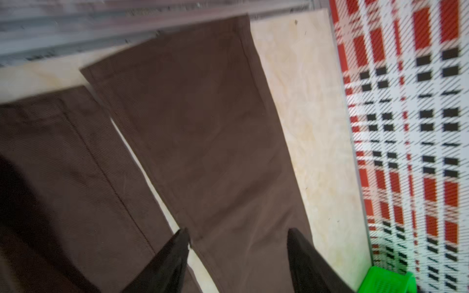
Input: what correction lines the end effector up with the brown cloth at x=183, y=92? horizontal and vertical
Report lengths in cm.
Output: left by 6.8 centimeters, up by 5.0 centimeters
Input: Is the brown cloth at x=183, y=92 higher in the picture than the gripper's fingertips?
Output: yes
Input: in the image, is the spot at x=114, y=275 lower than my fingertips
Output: yes
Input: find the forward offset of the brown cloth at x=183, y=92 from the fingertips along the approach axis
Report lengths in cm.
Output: ~15.1 centimeters
